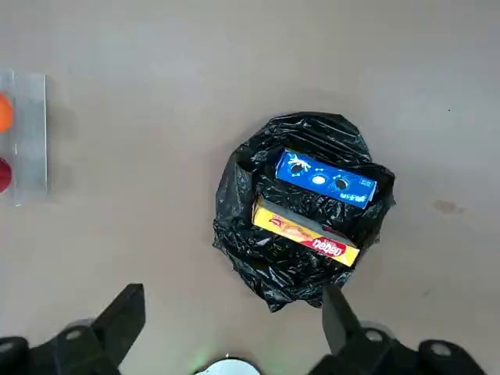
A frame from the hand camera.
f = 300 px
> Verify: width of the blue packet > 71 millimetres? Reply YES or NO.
NO
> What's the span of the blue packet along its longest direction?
182 millimetres
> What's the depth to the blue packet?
541 millimetres
